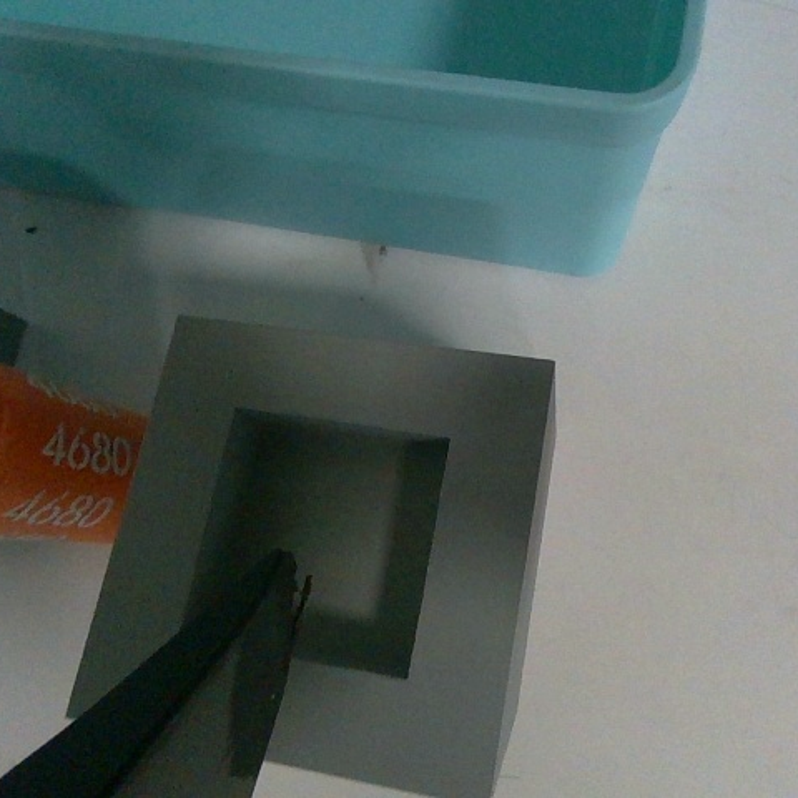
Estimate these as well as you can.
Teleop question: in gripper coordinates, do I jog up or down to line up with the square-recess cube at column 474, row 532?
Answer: down
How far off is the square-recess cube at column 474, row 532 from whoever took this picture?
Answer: ~14.0 cm
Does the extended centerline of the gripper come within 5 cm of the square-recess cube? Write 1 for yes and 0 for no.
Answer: 1
